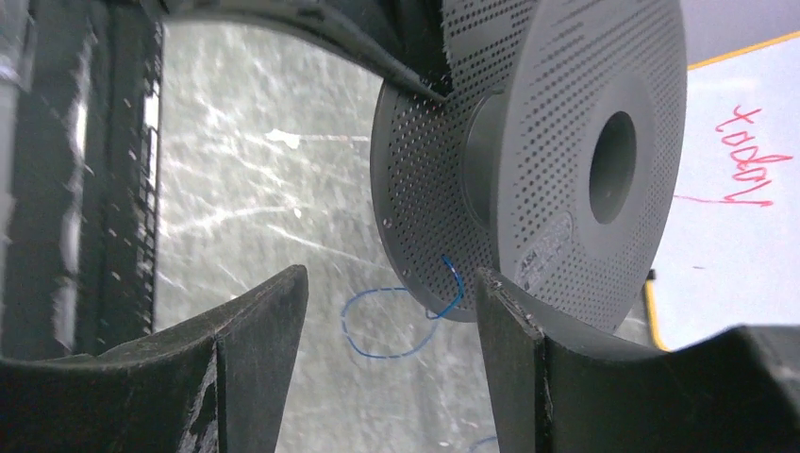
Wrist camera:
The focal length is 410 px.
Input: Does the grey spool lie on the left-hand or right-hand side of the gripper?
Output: Right.
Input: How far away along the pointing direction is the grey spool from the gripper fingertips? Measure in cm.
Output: 2.8 centimeters.
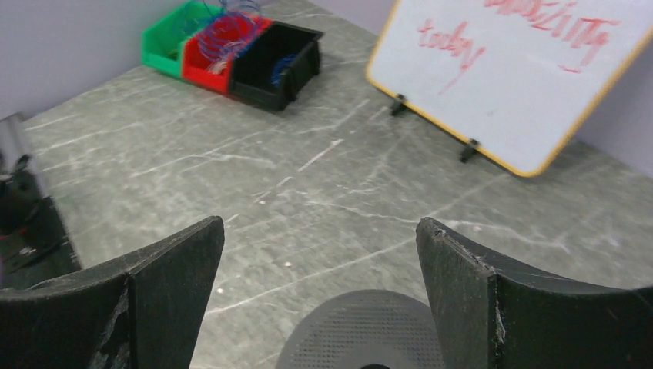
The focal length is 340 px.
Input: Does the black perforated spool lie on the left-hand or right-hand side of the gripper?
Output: Right.
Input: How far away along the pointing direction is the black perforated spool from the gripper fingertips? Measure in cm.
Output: 2.3 centimeters.
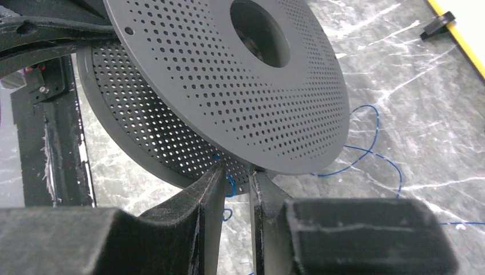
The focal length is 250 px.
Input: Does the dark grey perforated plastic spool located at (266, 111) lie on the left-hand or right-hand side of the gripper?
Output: Right.
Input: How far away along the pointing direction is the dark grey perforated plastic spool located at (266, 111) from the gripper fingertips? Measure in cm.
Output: 1.9 centimeters.
